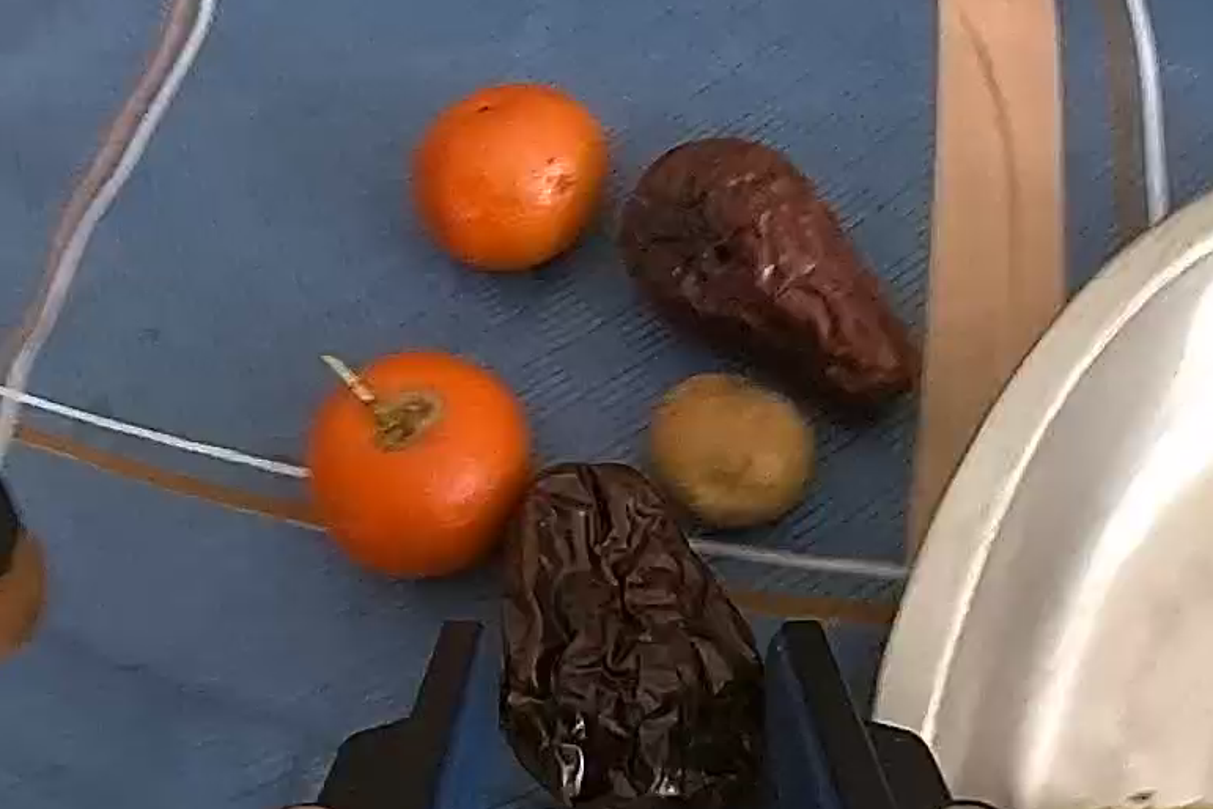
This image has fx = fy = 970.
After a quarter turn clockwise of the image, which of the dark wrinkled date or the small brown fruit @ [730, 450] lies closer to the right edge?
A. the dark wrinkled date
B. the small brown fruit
B.

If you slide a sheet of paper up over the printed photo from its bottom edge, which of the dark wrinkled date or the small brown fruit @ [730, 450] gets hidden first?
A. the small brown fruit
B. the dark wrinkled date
B.

